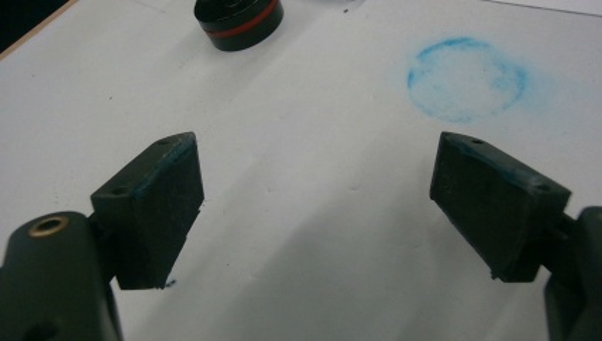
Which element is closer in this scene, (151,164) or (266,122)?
(151,164)

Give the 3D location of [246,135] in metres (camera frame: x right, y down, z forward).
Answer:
(-0.028, -0.018, 0.155)

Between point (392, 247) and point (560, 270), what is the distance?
4.9 cm

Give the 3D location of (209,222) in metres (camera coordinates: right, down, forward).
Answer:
(-0.041, 0.023, 0.136)

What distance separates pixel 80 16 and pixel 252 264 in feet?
1.111

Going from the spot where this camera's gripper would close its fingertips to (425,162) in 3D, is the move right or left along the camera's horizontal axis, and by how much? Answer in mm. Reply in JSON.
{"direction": "right", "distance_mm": 44}

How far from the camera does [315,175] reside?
0.132m

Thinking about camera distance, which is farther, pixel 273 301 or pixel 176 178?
pixel 273 301

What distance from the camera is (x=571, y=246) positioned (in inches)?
2.50

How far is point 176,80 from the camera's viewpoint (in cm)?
19.8

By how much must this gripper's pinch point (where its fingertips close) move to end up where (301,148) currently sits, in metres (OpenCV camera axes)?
(-0.005, -0.006, 0.033)

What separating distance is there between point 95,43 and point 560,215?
330mm

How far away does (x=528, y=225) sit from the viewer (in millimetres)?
68

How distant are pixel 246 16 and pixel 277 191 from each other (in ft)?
0.359

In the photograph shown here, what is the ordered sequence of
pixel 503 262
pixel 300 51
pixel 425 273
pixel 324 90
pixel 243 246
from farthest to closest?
pixel 300 51 → pixel 324 90 → pixel 243 246 → pixel 425 273 → pixel 503 262

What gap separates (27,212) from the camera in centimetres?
17.6

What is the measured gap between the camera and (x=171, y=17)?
0.246 meters

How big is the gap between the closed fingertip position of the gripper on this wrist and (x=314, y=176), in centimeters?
2.5

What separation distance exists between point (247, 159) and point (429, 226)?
8.4 cm

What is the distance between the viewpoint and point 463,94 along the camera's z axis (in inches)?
5.13

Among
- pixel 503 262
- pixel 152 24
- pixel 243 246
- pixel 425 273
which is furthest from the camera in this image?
pixel 152 24

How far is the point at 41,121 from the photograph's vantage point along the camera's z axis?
224mm

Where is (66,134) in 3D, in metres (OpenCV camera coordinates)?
(-0.158, -0.025, 0.205)

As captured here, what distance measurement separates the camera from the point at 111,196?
0.066m

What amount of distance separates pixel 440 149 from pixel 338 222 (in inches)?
1.79

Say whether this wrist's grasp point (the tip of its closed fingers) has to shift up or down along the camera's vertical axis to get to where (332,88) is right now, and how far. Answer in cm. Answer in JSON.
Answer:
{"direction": "up", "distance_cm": 3.6}

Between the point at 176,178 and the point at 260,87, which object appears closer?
the point at 176,178
